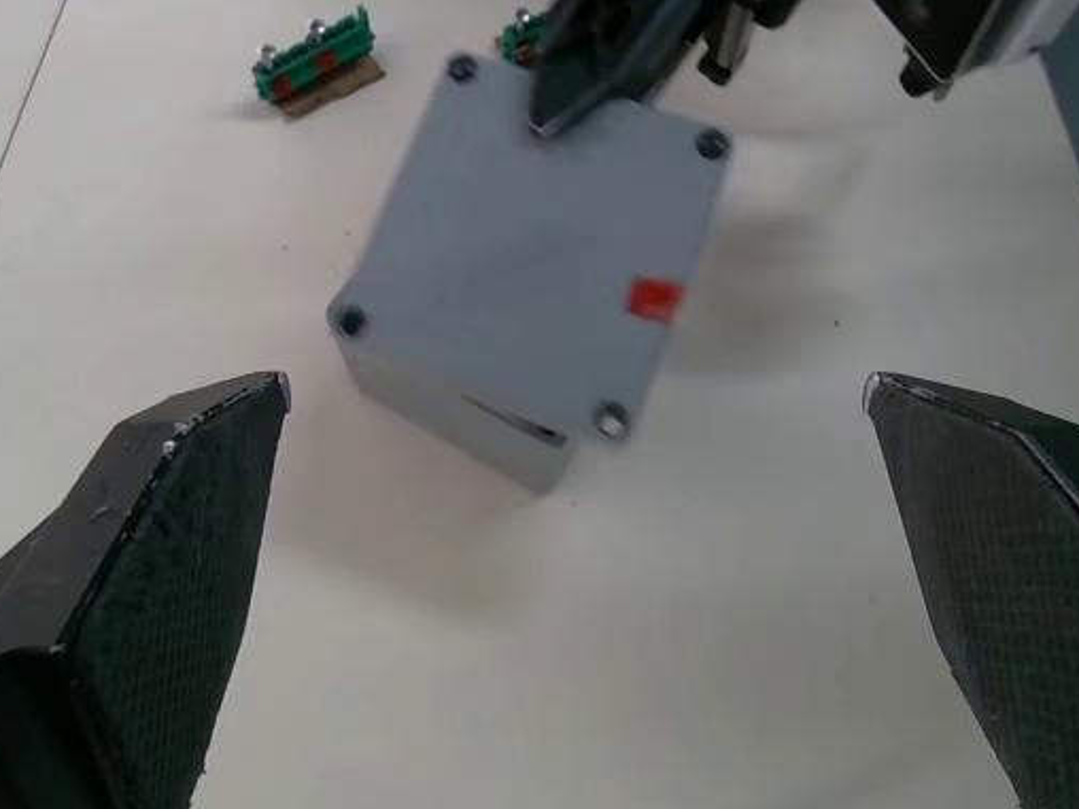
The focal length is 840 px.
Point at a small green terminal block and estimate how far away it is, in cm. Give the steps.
Pixel: (319, 60)
Edge pixels: (256, 86), (370, 26)
Size in pixels = √((370 - 256)² + (86 - 26)²) = 129 px
True size ≈ 4.9 cm
Distance = focal length × true size / size in pixels = 840 × 4.9 / 129 = 31.9 cm
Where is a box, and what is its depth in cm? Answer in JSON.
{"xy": [455, 429], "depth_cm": 23.4}
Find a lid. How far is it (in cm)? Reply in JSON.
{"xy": [517, 234], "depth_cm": 18.8}
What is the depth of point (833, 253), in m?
0.28
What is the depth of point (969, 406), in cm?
8.3
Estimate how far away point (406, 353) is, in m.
0.18
